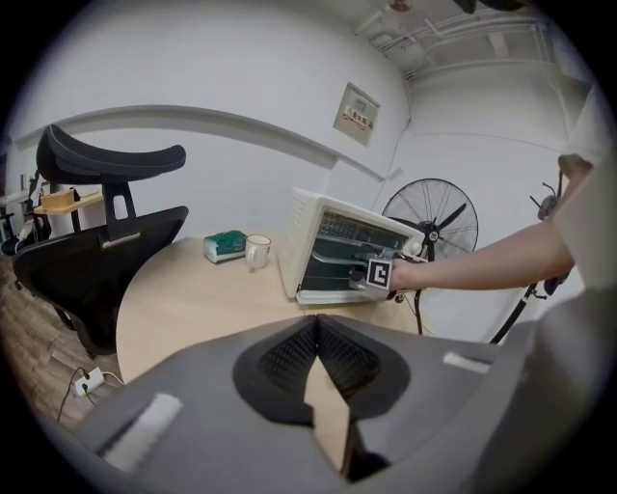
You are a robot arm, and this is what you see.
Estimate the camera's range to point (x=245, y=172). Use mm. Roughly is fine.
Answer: about 1072 millimetres
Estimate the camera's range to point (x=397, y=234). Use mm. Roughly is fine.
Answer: about 417 millimetres
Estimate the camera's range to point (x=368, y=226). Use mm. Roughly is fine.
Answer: about 375 millimetres
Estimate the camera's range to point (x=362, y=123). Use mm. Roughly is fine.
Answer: about 1157 millimetres
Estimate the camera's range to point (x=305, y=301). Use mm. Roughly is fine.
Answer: about 338 millimetres
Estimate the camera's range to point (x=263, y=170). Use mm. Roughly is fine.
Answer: about 1125 millimetres
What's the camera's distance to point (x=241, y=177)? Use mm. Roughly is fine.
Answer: about 1076 millimetres
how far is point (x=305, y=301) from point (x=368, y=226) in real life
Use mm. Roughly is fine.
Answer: about 256 millimetres
